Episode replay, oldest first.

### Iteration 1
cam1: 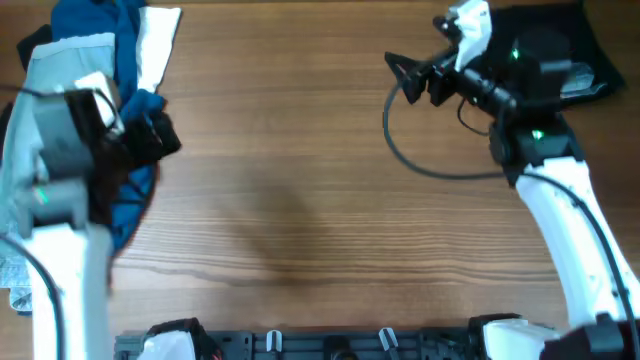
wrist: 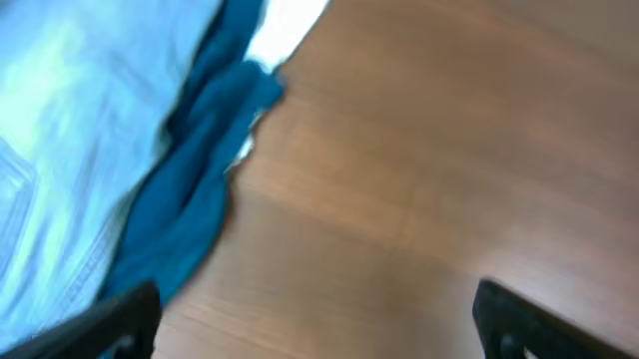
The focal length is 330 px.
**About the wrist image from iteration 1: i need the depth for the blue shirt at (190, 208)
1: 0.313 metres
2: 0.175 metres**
1: 0.313 metres

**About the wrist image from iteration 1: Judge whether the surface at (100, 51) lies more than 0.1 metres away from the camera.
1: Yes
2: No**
1: Yes


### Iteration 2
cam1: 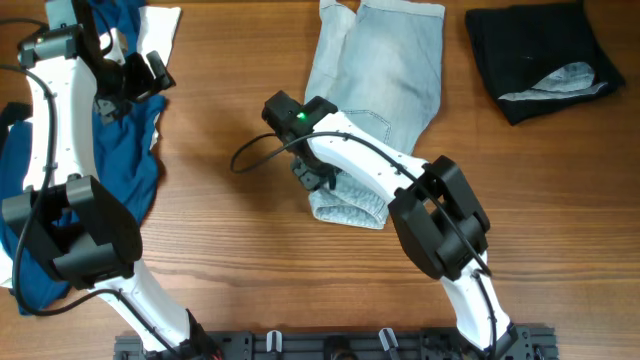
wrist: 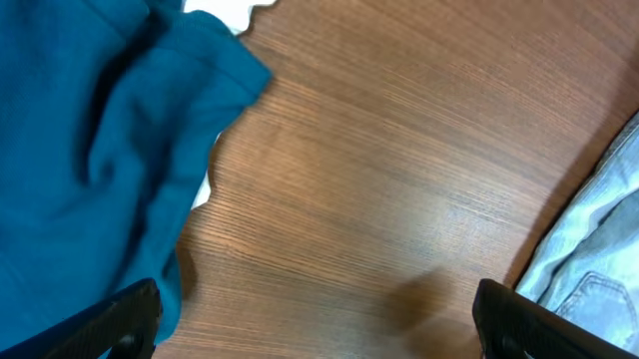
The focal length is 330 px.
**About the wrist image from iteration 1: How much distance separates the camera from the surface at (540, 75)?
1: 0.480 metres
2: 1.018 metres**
1: 0.480 metres

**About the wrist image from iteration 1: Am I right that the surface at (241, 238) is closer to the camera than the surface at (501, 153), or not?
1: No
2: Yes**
2: Yes

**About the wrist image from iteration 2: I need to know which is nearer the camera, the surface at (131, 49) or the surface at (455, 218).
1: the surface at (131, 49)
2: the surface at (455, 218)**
1: the surface at (131, 49)

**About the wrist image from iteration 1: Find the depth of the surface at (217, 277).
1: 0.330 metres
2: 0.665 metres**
1: 0.330 metres

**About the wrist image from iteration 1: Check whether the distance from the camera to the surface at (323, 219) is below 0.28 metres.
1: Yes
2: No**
2: No

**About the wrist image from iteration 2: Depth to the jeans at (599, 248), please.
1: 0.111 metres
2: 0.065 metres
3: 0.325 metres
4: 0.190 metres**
3: 0.325 metres

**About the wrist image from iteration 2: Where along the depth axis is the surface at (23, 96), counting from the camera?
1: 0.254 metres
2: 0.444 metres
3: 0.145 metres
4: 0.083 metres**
3: 0.145 metres

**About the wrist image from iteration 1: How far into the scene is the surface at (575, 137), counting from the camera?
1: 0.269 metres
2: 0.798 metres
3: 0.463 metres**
3: 0.463 metres

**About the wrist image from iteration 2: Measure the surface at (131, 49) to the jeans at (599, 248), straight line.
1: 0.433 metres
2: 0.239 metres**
1: 0.433 metres

